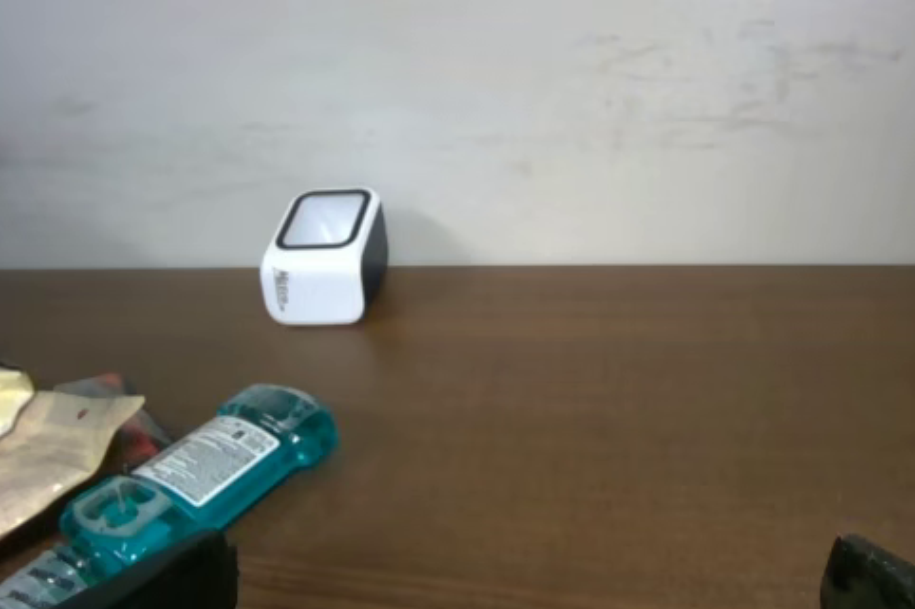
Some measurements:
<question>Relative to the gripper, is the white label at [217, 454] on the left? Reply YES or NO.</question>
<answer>YES.</answer>
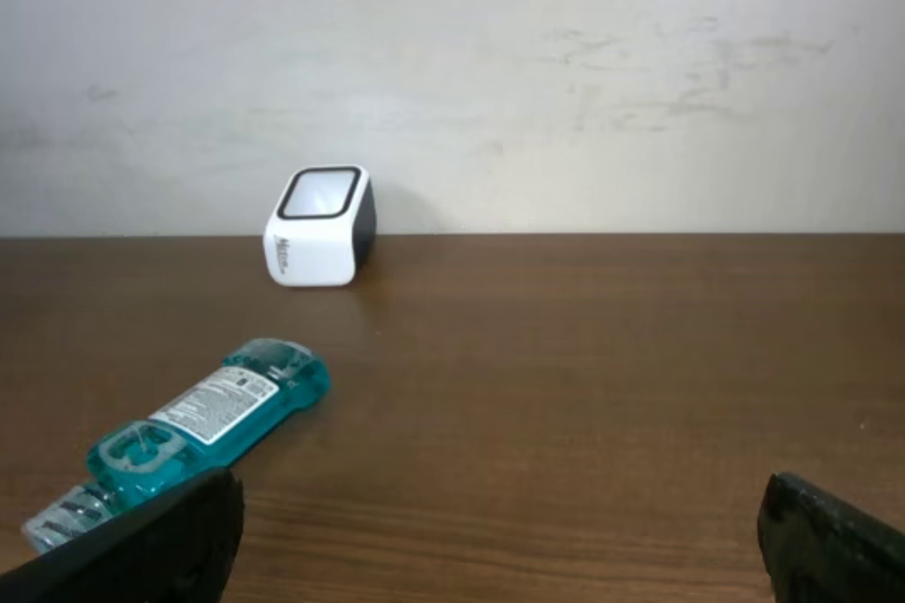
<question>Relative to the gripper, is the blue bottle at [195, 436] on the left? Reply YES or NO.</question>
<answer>YES.</answer>
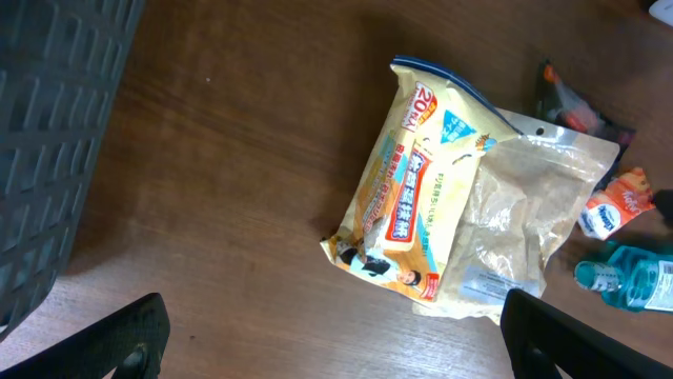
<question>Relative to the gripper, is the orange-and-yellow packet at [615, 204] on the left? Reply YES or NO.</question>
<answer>NO.</answer>
